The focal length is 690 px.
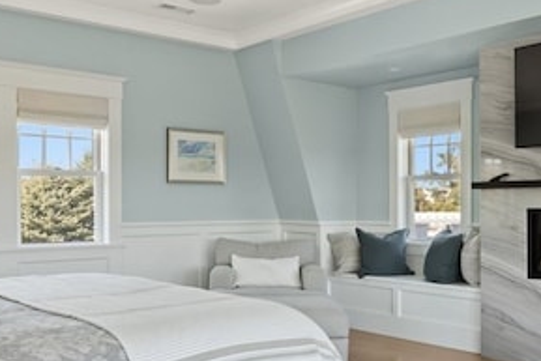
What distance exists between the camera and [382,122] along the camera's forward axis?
266 inches

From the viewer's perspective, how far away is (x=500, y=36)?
4773 millimetres

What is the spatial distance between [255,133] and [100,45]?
5.67ft

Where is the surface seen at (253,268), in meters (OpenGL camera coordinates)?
(-0.13, -0.72, -5.60)

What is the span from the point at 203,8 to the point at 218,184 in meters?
1.68

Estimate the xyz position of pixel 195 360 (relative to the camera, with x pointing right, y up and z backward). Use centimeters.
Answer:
(-23, -57, -215)

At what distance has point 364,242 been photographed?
6335 mm

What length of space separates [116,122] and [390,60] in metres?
2.33

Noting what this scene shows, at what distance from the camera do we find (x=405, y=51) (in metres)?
5.26

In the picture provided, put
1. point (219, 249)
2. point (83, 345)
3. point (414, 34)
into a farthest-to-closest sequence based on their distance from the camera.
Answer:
point (219, 249)
point (414, 34)
point (83, 345)

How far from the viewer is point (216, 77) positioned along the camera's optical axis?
656 centimetres

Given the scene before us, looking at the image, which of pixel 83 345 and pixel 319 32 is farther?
pixel 319 32

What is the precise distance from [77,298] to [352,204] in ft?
14.4

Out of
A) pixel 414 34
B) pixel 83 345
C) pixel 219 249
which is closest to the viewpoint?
pixel 83 345

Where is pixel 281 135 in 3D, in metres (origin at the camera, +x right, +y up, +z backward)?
(0.12, 0.42, -6.60)

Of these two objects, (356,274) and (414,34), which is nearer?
(414,34)

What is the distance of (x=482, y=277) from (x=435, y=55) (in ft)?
5.84

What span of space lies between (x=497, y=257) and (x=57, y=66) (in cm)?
373

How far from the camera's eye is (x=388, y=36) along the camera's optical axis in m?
5.24

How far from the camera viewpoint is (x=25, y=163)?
558 centimetres

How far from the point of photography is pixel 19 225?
5.45m

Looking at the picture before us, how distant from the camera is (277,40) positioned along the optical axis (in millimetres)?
6162

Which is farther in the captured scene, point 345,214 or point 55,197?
point 345,214
